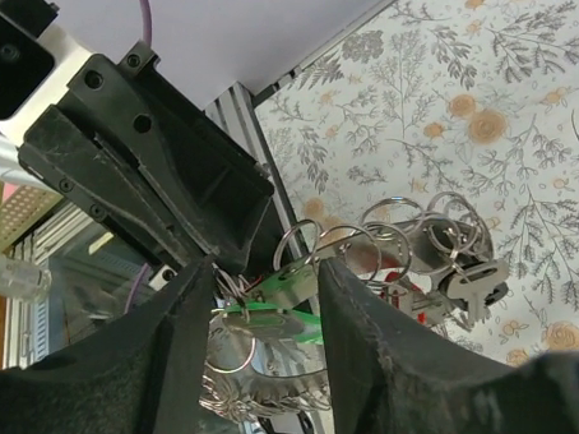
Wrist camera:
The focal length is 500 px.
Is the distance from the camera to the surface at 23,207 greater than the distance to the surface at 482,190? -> yes
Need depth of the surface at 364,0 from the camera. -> 702 millimeters
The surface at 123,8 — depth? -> 626 millimeters
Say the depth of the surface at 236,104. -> 754 millimeters
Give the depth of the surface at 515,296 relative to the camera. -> 444 millimeters
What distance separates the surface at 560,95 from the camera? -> 490 millimeters
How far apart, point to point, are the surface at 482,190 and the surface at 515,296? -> 109 millimeters
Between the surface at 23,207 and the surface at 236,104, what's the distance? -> 479 millimeters
